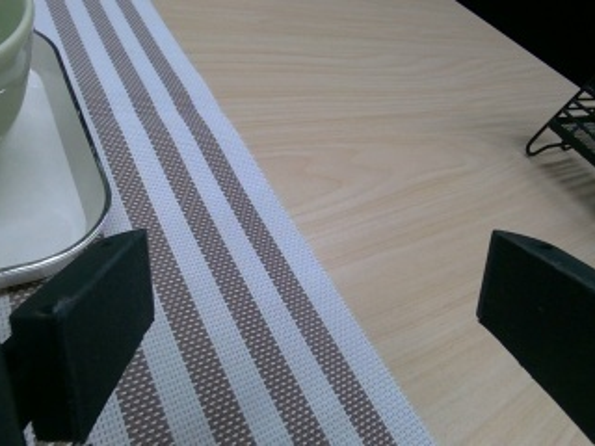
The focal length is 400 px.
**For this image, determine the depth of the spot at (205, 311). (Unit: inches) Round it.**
It's roughly 6 in from the lens.

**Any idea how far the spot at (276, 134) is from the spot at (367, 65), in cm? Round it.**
I get 15 cm.

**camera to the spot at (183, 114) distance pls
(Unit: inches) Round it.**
9 in.

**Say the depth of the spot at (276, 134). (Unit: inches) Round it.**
About 9 in from the camera.

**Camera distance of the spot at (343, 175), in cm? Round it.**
It's about 23 cm away.

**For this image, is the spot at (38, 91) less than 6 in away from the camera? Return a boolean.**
False

